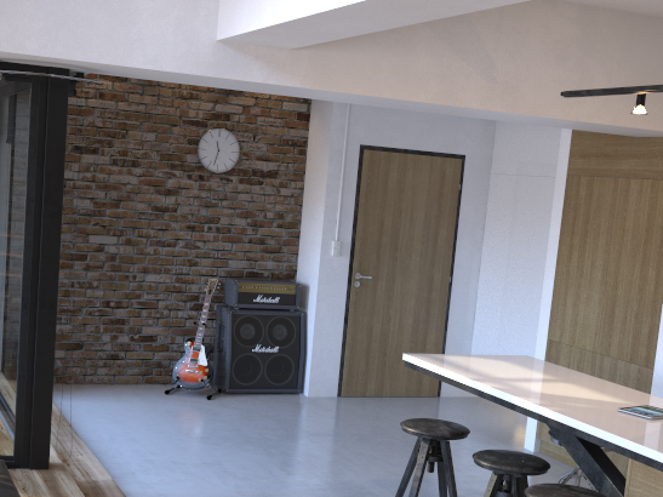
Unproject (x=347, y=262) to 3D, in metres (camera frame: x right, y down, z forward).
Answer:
(0.13, 0.12, 9.01)

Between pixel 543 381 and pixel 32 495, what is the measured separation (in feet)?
8.48

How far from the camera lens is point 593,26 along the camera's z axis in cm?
601

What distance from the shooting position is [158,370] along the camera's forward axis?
8904 mm

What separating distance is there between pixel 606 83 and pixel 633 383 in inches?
77.0

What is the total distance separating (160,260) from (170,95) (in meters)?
1.33

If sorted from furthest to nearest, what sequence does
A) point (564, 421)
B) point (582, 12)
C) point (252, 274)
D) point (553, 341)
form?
1. point (252, 274)
2. point (553, 341)
3. point (582, 12)
4. point (564, 421)

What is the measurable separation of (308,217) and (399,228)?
776mm

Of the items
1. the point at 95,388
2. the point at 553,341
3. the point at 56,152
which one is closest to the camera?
the point at 56,152

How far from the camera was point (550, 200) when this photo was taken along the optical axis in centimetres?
867

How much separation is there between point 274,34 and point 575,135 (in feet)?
11.1

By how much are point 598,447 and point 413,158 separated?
4483mm

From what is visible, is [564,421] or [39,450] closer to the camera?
[564,421]

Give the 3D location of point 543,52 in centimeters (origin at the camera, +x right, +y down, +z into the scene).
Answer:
(113, -104, 590)

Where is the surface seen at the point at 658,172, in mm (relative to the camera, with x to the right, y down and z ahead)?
(2020, -462, 6764)

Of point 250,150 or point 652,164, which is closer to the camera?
point 652,164

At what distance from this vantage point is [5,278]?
5430 mm

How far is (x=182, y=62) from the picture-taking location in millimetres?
5095

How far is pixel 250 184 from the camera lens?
9.09 meters

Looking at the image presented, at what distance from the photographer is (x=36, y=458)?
5472 mm

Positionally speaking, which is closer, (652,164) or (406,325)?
(652,164)

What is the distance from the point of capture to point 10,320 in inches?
214

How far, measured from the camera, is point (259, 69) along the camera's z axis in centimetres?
526
